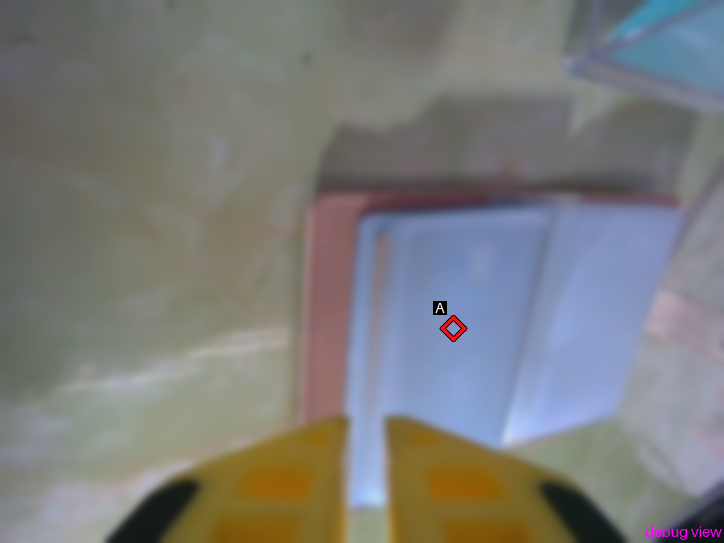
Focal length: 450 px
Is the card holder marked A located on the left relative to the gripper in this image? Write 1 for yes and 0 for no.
0
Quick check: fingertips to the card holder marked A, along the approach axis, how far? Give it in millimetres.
37 millimetres
